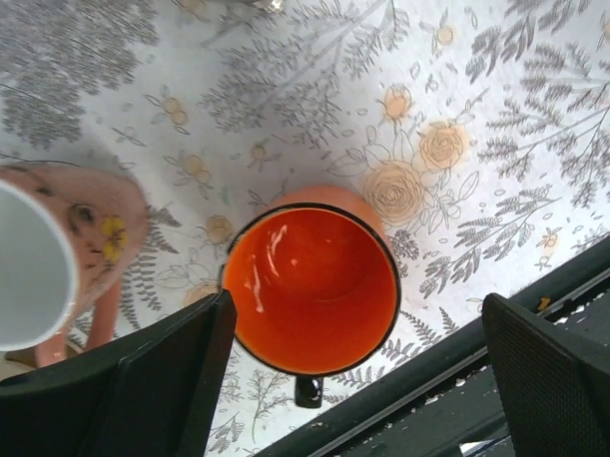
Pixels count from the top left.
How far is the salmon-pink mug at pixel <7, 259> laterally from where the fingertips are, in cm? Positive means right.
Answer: -17
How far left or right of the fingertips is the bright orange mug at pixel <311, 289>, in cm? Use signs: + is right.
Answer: -3
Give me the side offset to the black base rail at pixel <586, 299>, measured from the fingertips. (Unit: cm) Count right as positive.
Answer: 16
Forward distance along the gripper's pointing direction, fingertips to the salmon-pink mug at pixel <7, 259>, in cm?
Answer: 4
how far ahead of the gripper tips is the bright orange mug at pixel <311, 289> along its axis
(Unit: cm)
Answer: 8
